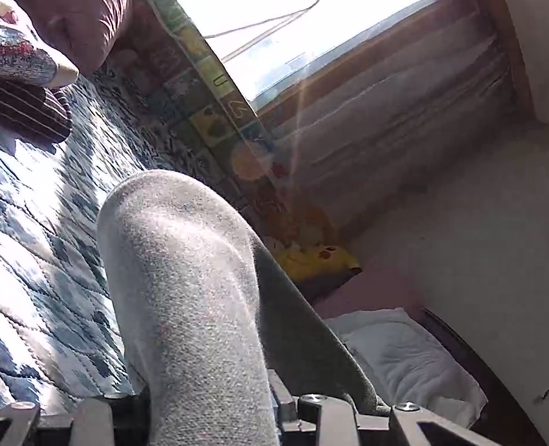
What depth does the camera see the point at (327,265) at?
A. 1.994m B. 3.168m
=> A
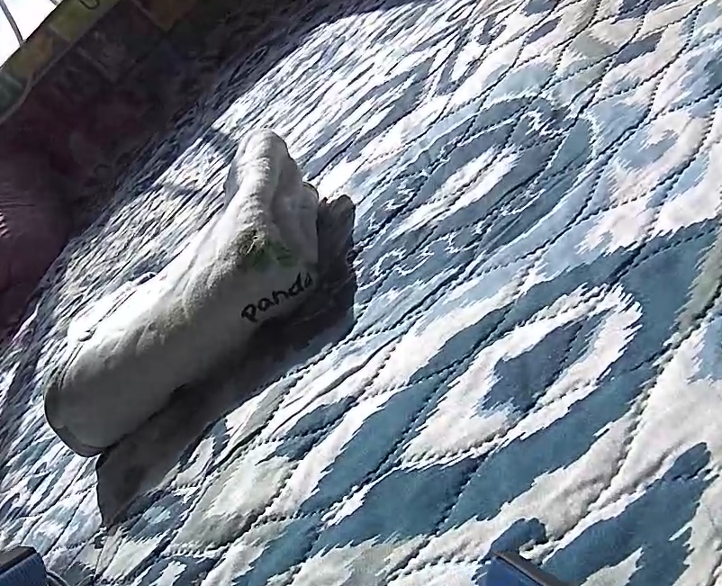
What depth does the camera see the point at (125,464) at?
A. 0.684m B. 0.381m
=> B
